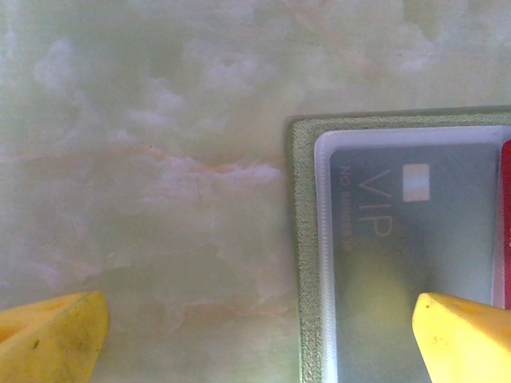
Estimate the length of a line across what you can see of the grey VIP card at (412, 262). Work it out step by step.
Physical size ~ 5.2 cm
Edges: (332, 264), (492, 262)
Size in pixels = sqrt((492 - 332)**2 + (264 - 262)**2) = 160 px
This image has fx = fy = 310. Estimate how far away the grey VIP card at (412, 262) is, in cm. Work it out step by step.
Distance from the camera = focal length * physical size / size in pixels = 310 * 5.2 / 160 = 10.1 cm
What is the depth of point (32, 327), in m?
0.068
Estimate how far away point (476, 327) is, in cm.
6.9
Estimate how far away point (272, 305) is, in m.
0.099
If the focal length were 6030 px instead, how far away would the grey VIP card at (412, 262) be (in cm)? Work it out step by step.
Distance from the camera = focal length * physical size / size in pixels = 6030 * 5.2 / 160 = 196.0 cm
